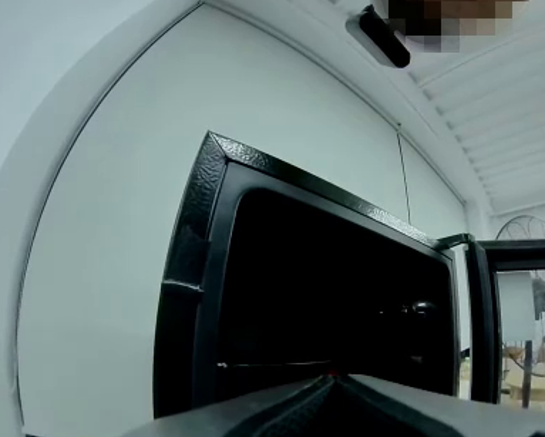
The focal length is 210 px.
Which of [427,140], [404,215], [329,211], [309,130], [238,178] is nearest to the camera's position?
[238,178]

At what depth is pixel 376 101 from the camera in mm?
1789

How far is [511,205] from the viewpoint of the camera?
2.519 metres

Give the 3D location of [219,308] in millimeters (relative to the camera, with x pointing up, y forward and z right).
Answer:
(-56, 132, -36)

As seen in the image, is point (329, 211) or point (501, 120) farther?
point (501, 120)

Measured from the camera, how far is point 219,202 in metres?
0.159

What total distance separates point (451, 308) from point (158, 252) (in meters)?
0.786

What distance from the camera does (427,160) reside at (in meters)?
2.155

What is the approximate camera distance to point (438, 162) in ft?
7.166

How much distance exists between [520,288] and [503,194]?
4357 millimetres

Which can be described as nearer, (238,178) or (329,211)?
(238,178)

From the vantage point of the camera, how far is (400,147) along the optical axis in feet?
6.082

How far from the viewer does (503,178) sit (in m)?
2.288

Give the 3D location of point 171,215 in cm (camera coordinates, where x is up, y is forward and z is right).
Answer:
(1.9, 74.8, -34.4)

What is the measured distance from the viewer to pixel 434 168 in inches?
88.25

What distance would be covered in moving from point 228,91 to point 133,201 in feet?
2.272

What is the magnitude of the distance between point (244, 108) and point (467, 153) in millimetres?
3006

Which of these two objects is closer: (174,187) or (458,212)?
(174,187)

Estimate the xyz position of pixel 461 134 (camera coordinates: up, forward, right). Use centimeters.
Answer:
(122.2, 205.7, 223.9)

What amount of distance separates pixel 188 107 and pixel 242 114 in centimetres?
24.7

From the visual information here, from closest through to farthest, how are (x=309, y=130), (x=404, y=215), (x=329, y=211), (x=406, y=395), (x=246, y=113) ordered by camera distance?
(x=406, y=395)
(x=329, y=211)
(x=246, y=113)
(x=309, y=130)
(x=404, y=215)

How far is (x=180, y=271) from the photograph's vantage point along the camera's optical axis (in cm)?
13.2

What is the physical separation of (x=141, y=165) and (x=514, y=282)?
104.4cm
